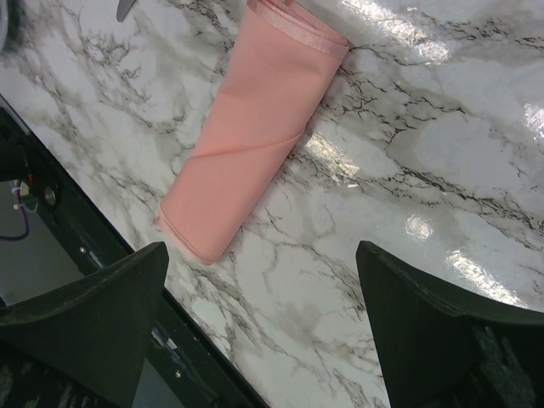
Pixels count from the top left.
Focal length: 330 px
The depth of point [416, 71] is two hundred eighteen millimetres.
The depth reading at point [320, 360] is three hundred twenty-two millimetres.
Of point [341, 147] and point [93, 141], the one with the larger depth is point [93, 141].
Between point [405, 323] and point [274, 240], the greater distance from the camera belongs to point [274, 240].
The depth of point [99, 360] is ninety-two millimetres.
